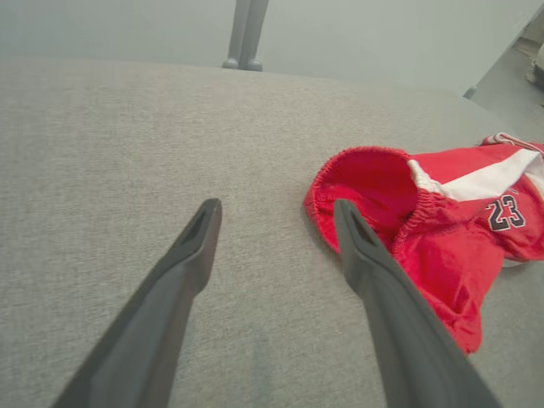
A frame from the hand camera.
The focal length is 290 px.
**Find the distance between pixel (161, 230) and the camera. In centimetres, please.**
20.1 centimetres or so.

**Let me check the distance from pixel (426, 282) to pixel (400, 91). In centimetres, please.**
Looks like 39.4 centimetres.

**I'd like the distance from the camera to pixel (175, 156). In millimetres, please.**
243 millimetres from the camera.

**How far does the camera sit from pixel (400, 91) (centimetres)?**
Around 49.2 centimetres.

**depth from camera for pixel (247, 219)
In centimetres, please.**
It's about 22.5 centimetres away.

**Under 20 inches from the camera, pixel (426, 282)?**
yes

